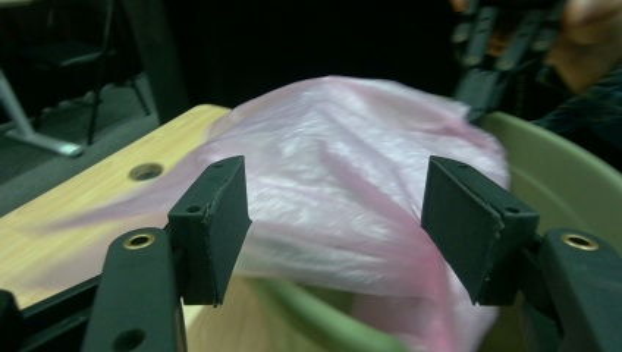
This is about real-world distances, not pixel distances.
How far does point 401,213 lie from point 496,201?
7.5 cm

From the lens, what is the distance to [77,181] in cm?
45.9

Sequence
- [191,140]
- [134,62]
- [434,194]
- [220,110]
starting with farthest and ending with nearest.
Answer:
1. [134,62]
2. [220,110]
3. [191,140]
4. [434,194]

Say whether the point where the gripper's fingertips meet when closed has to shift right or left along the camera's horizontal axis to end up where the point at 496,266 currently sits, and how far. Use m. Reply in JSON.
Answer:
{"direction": "right", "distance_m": 0.034}

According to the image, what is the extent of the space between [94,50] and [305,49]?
1.26m

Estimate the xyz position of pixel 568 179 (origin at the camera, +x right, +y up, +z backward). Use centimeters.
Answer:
(15.7, -0.2, -19.3)

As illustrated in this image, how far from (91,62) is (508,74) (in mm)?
1991

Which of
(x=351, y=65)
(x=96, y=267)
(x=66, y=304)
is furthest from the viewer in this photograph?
(x=351, y=65)

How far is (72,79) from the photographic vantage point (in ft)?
6.66

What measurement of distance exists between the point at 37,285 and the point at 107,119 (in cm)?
199.3

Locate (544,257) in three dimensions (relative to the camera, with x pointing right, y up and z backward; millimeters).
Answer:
(48, -17, -65)

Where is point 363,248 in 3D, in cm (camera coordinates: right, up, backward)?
(2.3, -3.2, -14.0)

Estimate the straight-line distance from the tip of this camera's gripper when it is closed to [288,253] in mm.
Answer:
44

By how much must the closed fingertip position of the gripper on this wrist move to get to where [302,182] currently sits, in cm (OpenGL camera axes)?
(-1.4, 0.4, -5.8)

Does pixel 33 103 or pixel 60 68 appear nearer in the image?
pixel 60 68

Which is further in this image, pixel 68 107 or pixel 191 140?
pixel 68 107

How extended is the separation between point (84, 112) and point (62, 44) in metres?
0.42

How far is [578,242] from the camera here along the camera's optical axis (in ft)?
0.21

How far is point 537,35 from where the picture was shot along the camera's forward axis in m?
0.21

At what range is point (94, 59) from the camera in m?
1.66

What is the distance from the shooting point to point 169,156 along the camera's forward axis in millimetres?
524

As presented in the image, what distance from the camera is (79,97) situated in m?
2.10

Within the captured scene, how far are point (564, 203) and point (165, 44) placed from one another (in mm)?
1533

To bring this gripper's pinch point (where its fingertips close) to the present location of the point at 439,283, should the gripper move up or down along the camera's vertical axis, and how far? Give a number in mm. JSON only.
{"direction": "down", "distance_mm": 39}

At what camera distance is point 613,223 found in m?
0.16

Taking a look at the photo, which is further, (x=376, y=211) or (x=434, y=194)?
(x=376, y=211)

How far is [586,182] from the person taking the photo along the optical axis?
7.16 inches
